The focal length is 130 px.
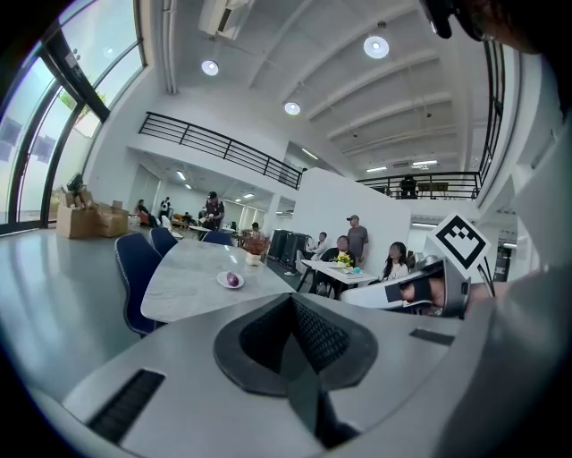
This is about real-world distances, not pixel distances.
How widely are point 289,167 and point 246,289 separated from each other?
5432mm

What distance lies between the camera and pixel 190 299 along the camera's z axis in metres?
0.368

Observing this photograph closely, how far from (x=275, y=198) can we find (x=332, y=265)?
3.904 metres

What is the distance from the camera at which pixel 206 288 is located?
47.2 centimetres

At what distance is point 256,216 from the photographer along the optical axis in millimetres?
7030

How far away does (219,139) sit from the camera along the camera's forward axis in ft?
12.509

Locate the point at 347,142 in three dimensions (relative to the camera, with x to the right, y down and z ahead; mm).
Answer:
(3041, -4399, 5975)

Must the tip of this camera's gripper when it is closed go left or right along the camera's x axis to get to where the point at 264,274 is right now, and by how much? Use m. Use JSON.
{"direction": "left", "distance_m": 0.157}

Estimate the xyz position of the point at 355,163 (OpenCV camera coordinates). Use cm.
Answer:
(404.6, -391.1, 722.6)

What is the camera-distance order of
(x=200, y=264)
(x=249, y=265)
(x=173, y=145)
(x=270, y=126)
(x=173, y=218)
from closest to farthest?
(x=200, y=264) < (x=249, y=265) < (x=173, y=145) < (x=270, y=126) < (x=173, y=218)

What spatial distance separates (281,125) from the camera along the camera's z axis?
15.930 ft

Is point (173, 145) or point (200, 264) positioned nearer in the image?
point (200, 264)

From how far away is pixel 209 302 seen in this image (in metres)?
0.391

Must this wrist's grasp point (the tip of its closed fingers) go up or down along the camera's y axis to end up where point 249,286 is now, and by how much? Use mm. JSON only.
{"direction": "down", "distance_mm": 228}

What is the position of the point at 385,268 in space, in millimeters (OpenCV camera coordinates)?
(1394, 584, 1651)

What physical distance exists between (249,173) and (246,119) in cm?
219.0

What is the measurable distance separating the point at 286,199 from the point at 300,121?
146.97 inches

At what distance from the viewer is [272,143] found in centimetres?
482.3

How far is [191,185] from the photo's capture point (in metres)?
5.515

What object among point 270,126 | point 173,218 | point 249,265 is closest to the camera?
point 249,265

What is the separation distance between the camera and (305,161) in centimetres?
653.7

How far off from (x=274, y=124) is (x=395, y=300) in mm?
6334

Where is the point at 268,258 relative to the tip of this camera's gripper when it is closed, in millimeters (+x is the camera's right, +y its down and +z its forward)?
(-662, 988, 4350)

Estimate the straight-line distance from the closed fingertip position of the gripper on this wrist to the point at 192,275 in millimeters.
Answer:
634

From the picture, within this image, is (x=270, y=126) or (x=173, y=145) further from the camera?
(x=270, y=126)

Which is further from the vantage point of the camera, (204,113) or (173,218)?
(173,218)

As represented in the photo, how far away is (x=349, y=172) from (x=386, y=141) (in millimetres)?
2666
